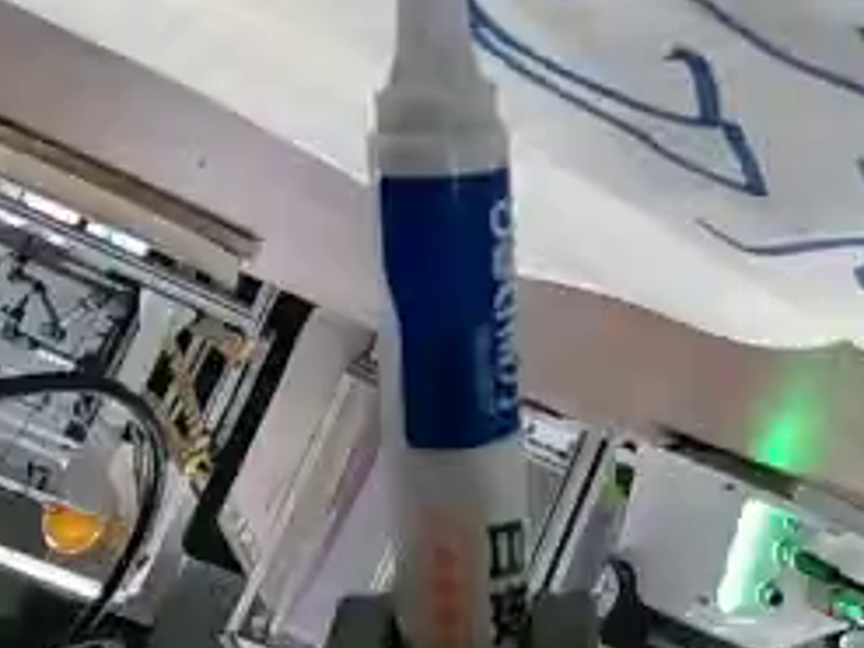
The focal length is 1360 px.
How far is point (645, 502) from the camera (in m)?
0.931
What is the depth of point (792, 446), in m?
0.665
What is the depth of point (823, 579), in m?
0.894
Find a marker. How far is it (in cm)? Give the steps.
Location: (442, 134)
Opposite edges: (382, 437), (519, 430)
Span in pixels = √((519 − 382)² + (437 − 430)²) = 137 px
Actual span ≈ 1.3 cm
Distance from the camera = focal length × actual span / span in pixels = 1360 × 1.3 / 137 = 12.9 cm
